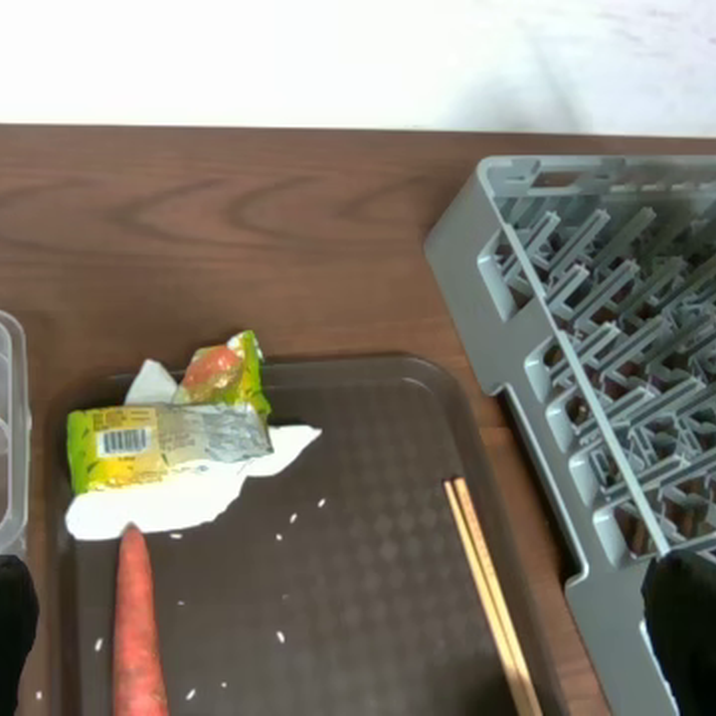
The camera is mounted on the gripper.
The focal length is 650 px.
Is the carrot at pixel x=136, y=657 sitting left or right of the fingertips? left
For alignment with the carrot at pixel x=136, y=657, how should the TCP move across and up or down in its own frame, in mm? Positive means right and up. -111, -224
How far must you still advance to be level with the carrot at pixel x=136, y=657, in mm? 169
